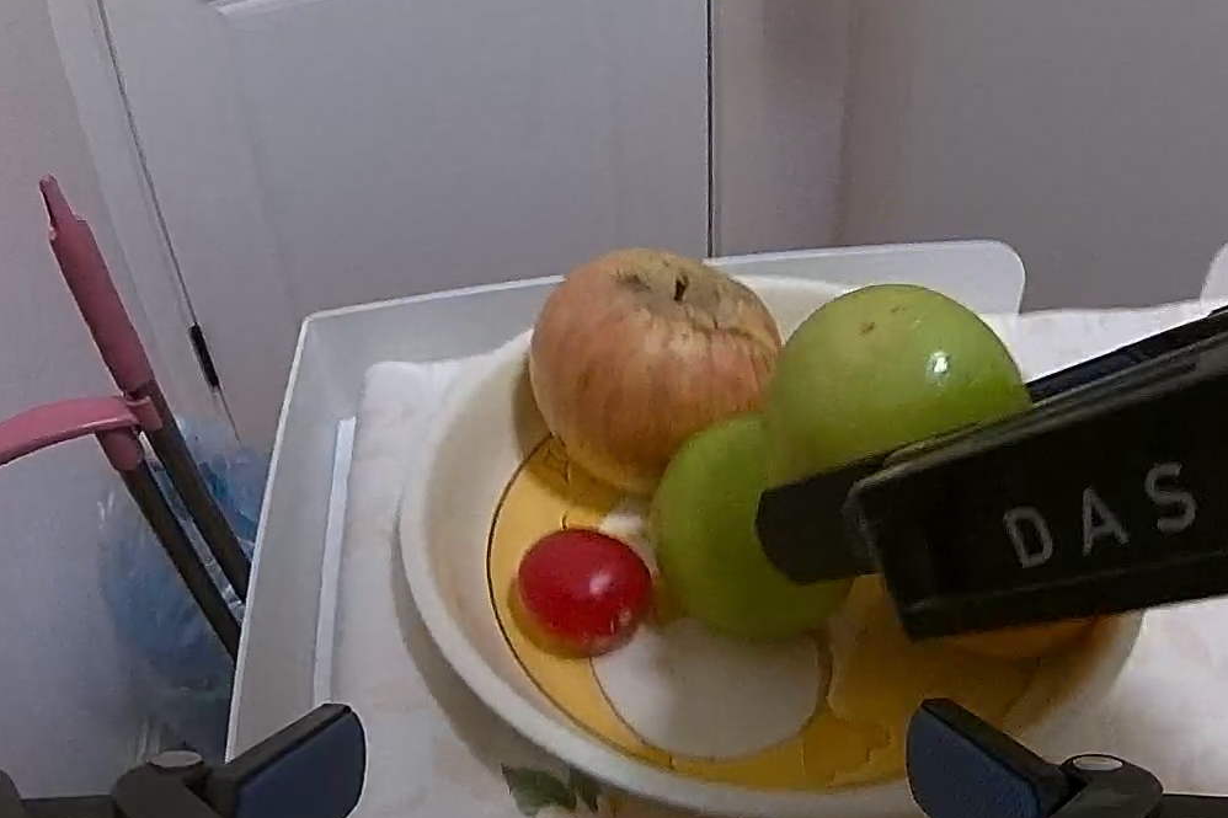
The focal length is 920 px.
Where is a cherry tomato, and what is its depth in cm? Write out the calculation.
Position in the image: (586, 589)
Endpoints: (519, 623), (642, 561)
Size in the image = √((642 - 519)² + (623 - 561)²) = 138 px
Physical size ≈ 3.5 cm
Distance from the camera = focal length × physical size / size in the image = 920 × 3.5 / 138 = 23.3 cm
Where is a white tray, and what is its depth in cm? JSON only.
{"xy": [307, 443], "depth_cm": 26.4}
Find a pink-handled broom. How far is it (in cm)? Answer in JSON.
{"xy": [103, 305], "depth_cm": 36.6}
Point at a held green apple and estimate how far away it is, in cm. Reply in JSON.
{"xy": [895, 380], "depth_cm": 14.9}
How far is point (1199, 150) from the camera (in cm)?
52.8
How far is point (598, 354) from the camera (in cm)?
23.2
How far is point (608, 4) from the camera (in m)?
1.010
